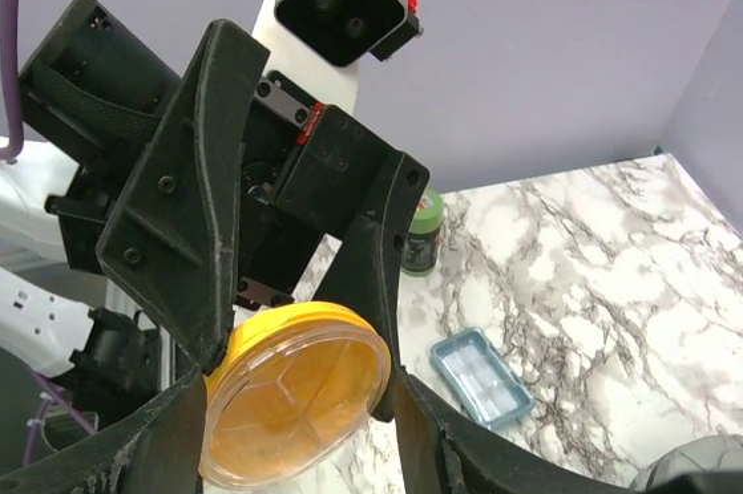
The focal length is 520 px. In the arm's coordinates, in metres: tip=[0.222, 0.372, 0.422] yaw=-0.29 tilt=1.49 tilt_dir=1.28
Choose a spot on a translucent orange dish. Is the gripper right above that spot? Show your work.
Translucent orange dish: at (301, 377)
Spot straight below the gripper: (315, 454)
Error right in the image ≈ -0.002 m
Error up in the image ≈ 0.014 m
Image right, in the arm's axes = (cos(yaw), sin(yaw)) = (cos(-0.29), sin(-0.29)) = (0.958, -0.286)
Image up, in the arm's axes = (-sin(yaw), cos(yaw)) = (0.286, 0.958)
Move = error right * image right + error up * image up = -0.002 * (0.958, -0.286) + 0.014 * (0.286, 0.958) = (0.002, 0.014) m
Goal = tip + move = (0.222, 0.372) + (0.002, 0.014) = (0.224, 0.386) m
Distance to move = sqrt(0.002^2 + 0.014^2) = 0.014 m
Lined up (within 0.02 m)? 0.014 < 0.02, so yes
